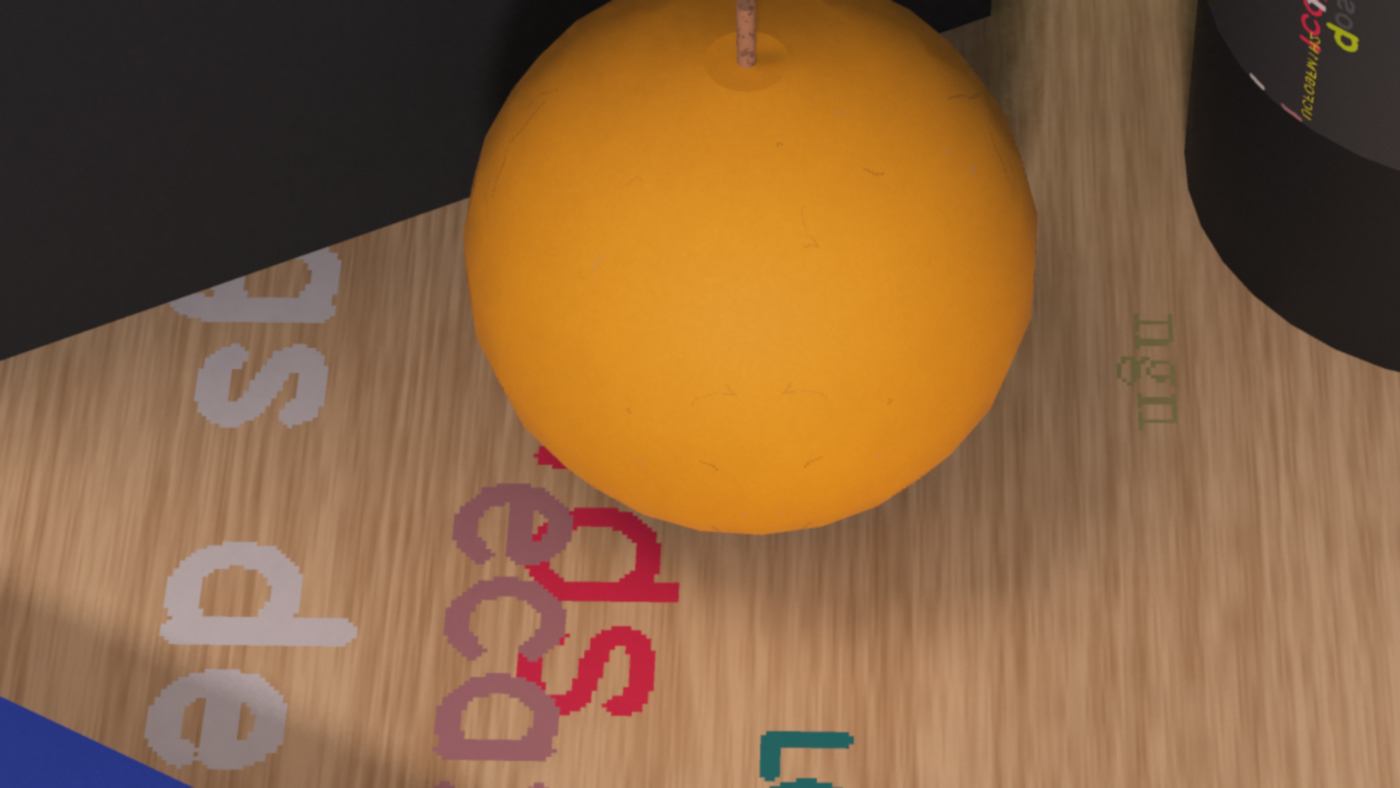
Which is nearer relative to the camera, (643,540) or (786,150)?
(786,150)

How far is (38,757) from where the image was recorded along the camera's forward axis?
0.558 meters

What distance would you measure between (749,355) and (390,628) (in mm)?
73

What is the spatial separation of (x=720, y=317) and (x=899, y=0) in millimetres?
120

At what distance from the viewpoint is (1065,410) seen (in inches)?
23.97

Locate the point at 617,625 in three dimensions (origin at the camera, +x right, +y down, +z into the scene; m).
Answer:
(-0.011, 0.032, 0.585)

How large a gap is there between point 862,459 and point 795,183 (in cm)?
3.9

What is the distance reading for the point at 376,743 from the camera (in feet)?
1.881

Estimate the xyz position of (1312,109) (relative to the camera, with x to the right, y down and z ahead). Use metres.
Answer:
(0.084, -0.039, 0.586)

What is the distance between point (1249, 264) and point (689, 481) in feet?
0.344

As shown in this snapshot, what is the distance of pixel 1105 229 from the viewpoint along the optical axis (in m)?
0.632

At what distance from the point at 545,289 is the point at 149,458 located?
3.20 inches

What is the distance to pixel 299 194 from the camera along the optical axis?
62.2 centimetres

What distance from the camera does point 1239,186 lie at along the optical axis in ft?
2.008

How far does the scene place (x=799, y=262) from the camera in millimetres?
544

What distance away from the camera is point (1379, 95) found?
575mm

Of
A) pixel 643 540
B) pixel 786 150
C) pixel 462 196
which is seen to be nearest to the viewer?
pixel 786 150

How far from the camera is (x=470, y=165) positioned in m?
0.634

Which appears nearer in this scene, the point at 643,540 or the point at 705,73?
the point at 705,73

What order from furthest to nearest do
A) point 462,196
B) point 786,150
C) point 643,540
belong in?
point 462,196
point 643,540
point 786,150

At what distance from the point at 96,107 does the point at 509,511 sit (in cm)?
8.0

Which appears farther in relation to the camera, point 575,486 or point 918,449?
point 575,486

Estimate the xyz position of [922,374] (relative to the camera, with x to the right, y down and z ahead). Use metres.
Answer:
(0.029, -0.003, 0.555)
